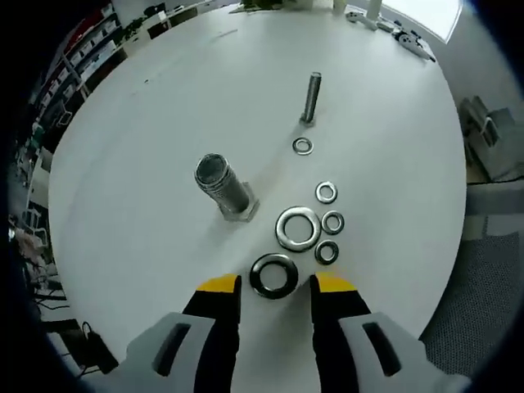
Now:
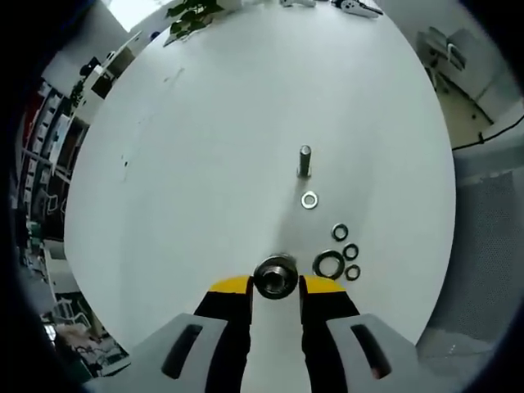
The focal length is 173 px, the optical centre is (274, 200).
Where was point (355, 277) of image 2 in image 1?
[331, 260]
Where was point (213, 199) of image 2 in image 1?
[204, 120]
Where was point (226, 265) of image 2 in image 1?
[181, 186]
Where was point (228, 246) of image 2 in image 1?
[194, 165]
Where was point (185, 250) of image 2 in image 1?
[151, 161]
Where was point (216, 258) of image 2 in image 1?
[175, 175]
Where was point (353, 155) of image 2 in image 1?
[363, 129]
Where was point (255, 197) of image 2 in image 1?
[246, 128]
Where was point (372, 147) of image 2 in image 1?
[385, 132]
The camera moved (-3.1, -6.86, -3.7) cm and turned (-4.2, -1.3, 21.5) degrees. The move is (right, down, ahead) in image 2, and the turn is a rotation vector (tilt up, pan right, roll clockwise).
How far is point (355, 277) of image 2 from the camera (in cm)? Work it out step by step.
Same point in image 1: (331, 260)
Lens distortion: too large to triangulate
Estimated depth ~ 16.8 cm
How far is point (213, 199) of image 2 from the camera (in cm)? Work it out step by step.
Same point in image 1: (204, 120)
Lens distortion: too large to triangulate
Estimated depth ~ 20.7 cm
